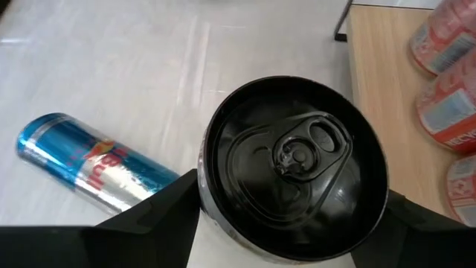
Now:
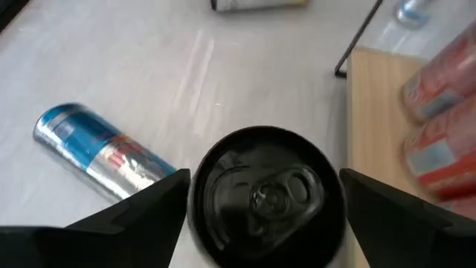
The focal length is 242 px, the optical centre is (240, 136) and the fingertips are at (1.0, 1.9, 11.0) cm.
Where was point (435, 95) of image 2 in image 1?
[448, 42]
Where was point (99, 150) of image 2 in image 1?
[86, 159]
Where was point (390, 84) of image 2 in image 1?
[395, 40]
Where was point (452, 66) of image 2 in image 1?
[464, 7]
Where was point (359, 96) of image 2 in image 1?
[362, 56]
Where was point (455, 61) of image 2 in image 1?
[465, 2]
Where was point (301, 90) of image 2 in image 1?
[300, 60]
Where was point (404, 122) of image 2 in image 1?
[414, 79]
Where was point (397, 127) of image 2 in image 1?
[407, 87]
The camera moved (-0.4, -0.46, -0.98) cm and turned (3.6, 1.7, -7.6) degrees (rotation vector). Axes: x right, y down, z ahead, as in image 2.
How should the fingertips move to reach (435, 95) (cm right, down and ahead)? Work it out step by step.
In image 1: (448, 42)
Lens distortion: small
Without the rotation = (448, 42) rotated by (-3.6, -1.7, 7.6) degrees = (441, 88)
Disparity in y = 88 - 95 = -7 px, too small to triangulate
Depth by eye: about 20.7 cm
Right of the camera: about 17.0 cm
Down from the camera: about -3.6 cm
From the fingertips = (right, down, depth) - fingertips = (17.0, -3.6, 20.7) - (1.0, 1.9, 11.0) = (16.0, -5.5, 9.7) cm
Between the fingers? no
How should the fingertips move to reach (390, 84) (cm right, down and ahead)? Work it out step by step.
In image 1: (395, 40)
Lens distortion: small
Without the rotation = (395, 40) rotated by (-3.6, -1.7, 7.6) degrees = (392, 79)
Disparity in y = 79 - 84 = -5 px, too small to triangulate
Depth by eye: about 25.8 cm
Right of the camera: about 16.2 cm
Down from the camera: about -5.6 cm
From the fingertips = (right, down, depth) - fingertips = (16.2, -5.6, 25.8) - (1.0, 1.9, 11.0) = (15.2, -7.5, 14.8) cm
Between the fingers? no
